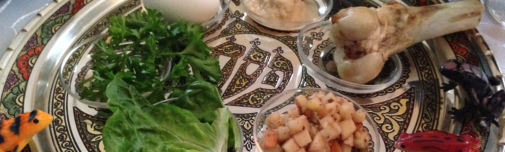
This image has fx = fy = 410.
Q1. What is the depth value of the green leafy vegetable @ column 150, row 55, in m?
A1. 0.285 metres, roughly.

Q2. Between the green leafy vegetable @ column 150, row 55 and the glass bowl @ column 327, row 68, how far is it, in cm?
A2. Straight line: 13.8 centimetres.

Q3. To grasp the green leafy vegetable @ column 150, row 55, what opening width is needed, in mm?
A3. That'd be about 86 millimetres.

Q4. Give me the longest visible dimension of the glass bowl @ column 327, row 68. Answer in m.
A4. It comes to about 0.084 metres.

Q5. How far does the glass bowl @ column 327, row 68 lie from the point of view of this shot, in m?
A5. The camera is 0.329 metres from the glass bowl @ column 327, row 68.

